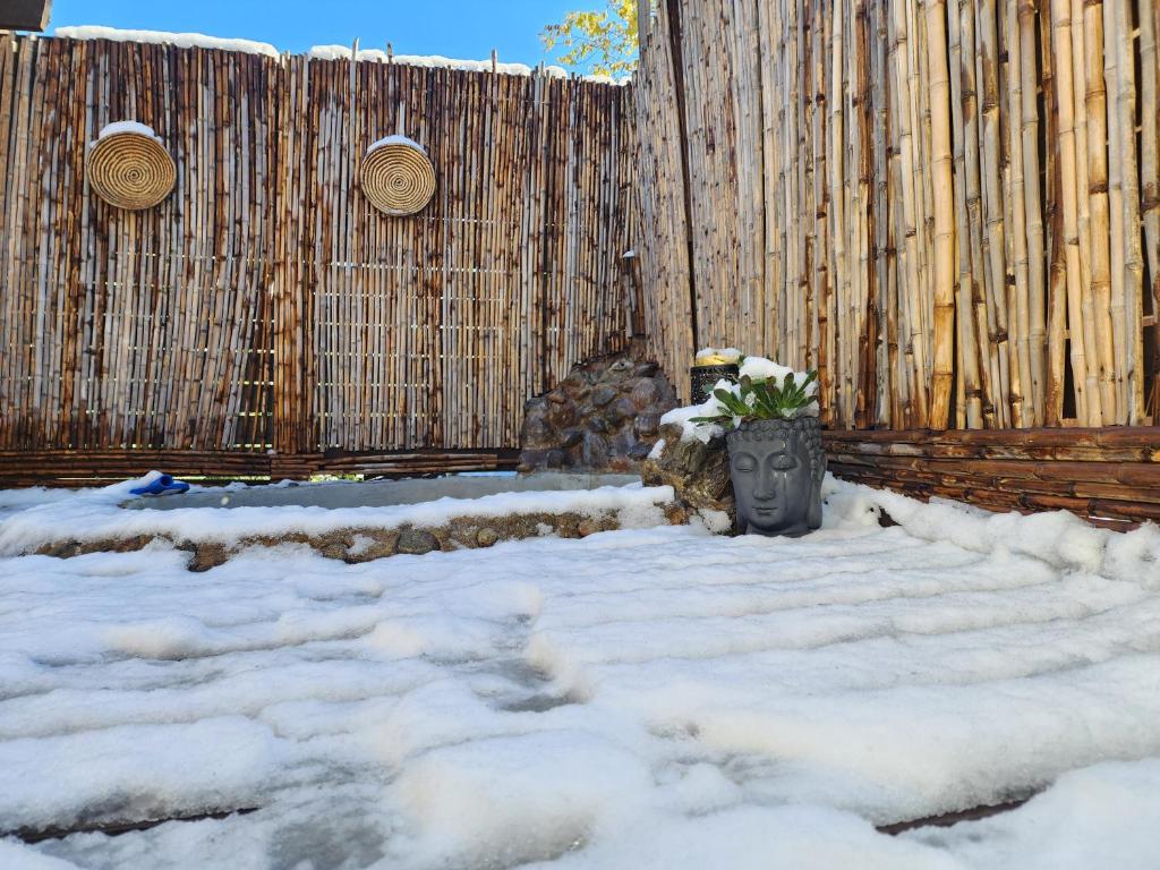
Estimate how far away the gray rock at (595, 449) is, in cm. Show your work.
Opposite edges: (595, 433), (595, 470)
Actual size across the view ≈ 27.9 cm
Size in the image = 470 - 433 = 37 px
Focal length ≈ 690 px
Distance from the camera = focal length × actual size / size in the image = 690 × 27.9 / 37 = 520.3 cm
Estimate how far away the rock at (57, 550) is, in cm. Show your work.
Opposite edges: (34, 552), (80, 547)
Actual size across the view ≈ 14.2 cm
Size in the image = √((80 - 34)² + (552 - 547)²) = 46 px
Distance from the camera = focal length × actual size / size in the image = 690 × 14.2 / 46 = 213.0 cm
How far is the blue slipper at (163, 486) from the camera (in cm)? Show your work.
Opposite edges: (129, 490), (189, 485)
Actual size across the view ≈ 30.6 cm
Size in the image = √((189 - 129)² + (490 - 485)²) = 60 px
Distance from the camera = focal length × actual size / size in the image = 690 × 30.6 / 60 = 351.9 cm
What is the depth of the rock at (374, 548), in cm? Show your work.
Opposite edges: (346, 550), (395, 544)
Actual size across the view ≈ 15.7 cm
Size in the image = √((395 - 346)² + (550 - 544)²) = 49 px
Distance from the camera = focal length × actual size / size in the image = 690 × 15.7 / 49 = 221.1 cm
